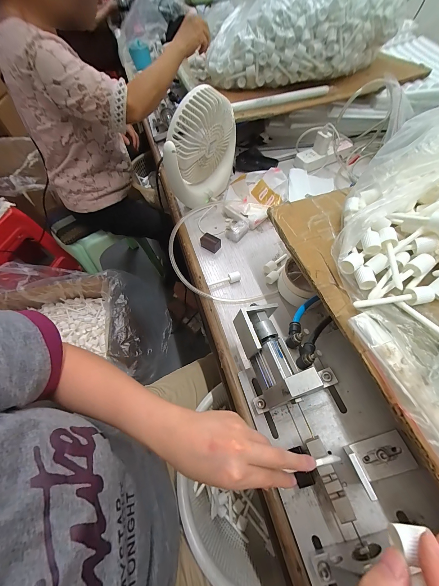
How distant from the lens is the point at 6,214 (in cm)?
100.1

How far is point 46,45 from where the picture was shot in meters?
0.523

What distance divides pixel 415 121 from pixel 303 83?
44.7 centimetres

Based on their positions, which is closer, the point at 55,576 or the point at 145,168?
the point at 55,576

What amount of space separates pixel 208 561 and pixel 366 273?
1.642ft

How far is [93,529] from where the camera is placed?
0.608 ft

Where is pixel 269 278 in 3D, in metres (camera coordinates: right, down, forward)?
(0.095, -0.028, 0.450)

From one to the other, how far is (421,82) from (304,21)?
0.361 metres

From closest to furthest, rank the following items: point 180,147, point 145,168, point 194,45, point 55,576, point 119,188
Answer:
point 55,576 → point 180,147 → point 194,45 → point 119,188 → point 145,168

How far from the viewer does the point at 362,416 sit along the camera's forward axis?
28.1cm

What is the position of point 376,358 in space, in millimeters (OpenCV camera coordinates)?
(147, 62, 223)

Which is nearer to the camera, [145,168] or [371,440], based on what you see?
[371,440]

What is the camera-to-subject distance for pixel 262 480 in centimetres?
22.1

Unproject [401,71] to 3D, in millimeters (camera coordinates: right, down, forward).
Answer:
(490, -595, 639)

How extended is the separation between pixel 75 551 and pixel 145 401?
0.117 m

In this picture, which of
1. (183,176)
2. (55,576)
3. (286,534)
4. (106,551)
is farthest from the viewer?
(183,176)

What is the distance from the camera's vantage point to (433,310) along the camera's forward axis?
0.254 metres

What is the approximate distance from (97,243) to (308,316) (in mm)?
878

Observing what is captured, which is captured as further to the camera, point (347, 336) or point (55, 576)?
point (347, 336)

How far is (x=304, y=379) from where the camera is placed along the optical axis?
0.259m

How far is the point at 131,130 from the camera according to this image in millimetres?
863

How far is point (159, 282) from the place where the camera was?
1.349m

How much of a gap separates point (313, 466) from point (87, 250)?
3.358 ft
